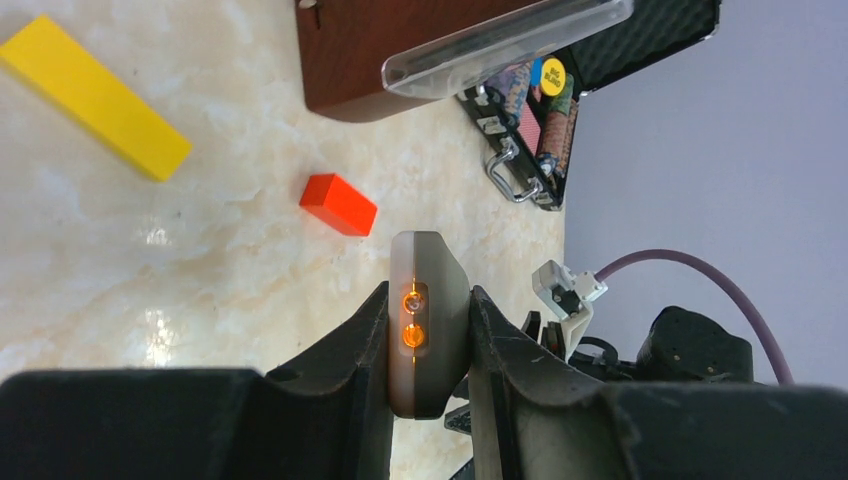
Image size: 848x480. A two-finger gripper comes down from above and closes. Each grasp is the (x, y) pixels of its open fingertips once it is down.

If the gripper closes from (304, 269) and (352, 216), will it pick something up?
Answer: No

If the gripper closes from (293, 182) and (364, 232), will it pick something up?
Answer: Yes

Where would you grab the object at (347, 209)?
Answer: [[290, 170], [364, 242]]

